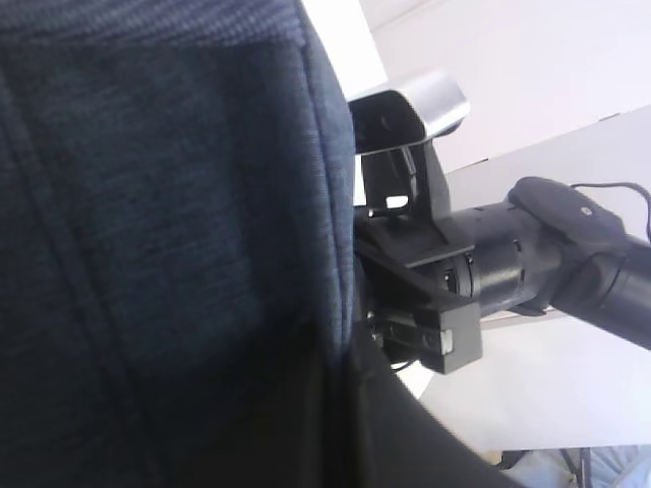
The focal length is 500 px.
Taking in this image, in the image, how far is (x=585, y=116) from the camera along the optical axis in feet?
3.650

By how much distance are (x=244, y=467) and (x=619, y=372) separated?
1210 mm

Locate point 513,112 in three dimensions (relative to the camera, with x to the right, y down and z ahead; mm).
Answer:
(438, -269, 1175)

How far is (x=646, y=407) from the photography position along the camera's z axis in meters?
1.065

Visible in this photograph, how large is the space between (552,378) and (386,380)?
3.931 ft

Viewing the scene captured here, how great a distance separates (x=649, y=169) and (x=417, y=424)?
105.1cm

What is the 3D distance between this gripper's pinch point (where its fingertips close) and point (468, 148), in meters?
1.205

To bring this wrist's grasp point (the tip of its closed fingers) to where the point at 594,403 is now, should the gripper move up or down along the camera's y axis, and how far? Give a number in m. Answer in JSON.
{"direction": "down", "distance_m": 0.352}

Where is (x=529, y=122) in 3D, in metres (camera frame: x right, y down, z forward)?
(0.473, -0.243, 1.168)

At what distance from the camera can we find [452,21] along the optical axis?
3.811 ft

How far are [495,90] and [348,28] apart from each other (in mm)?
597

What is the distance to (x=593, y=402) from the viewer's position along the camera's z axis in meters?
1.111

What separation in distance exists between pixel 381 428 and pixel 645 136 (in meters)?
1.077

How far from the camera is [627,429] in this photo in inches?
43.33

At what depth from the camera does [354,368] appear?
9.3 cm

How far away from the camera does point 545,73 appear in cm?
111.7

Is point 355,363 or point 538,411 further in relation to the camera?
point 538,411

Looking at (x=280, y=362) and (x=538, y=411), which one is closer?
(x=280, y=362)

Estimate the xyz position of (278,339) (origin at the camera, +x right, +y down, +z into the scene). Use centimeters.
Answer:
(-0.9, 2.2, 9.9)

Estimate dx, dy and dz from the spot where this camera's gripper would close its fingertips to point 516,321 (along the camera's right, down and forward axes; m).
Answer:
(0.420, 0.174, 0.995)

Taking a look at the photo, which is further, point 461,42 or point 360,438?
point 461,42

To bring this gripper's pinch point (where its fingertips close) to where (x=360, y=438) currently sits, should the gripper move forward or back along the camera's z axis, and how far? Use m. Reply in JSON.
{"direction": "back", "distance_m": 0.048}

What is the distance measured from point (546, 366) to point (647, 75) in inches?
25.56

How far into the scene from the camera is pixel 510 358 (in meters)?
1.156

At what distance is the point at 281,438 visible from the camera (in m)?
0.072
